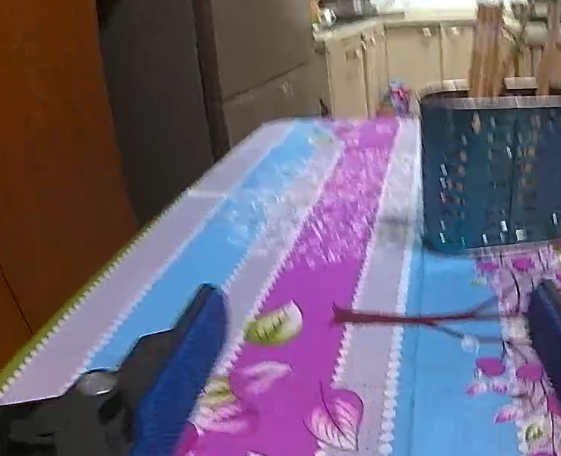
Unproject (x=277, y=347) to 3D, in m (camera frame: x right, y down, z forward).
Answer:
(-0.005, 0.089, 0.341)

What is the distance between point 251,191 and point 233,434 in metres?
0.373

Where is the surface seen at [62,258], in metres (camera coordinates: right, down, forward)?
(-0.457, 0.076, 0.904)

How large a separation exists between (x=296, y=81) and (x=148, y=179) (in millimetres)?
504

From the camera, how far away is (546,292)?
10.1 cm

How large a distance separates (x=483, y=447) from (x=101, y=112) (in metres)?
0.987

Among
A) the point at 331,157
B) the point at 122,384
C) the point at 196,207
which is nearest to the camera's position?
the point at 122,384

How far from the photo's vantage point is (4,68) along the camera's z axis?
0.717 m

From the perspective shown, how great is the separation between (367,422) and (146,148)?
98.7cm

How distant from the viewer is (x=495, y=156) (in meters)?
0.350

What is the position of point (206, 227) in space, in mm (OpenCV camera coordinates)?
(-84, 1, 528)

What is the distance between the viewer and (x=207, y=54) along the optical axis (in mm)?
952

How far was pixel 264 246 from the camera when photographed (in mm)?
473

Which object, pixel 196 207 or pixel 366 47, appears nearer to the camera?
pixel 196 207

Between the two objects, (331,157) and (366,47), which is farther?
(366,47)

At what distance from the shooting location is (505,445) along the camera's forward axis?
0.736 ft

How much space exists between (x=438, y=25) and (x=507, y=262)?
2.989 metres

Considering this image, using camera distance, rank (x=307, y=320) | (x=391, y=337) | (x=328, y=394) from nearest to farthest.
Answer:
1. (x=328, y=394)
2. (x=391, y=337)
3. (x=307, y=320)

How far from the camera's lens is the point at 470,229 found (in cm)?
38.9

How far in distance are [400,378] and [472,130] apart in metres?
0.200

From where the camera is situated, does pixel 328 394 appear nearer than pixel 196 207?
Yes

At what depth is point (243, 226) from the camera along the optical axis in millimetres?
521

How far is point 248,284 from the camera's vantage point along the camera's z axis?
418mm
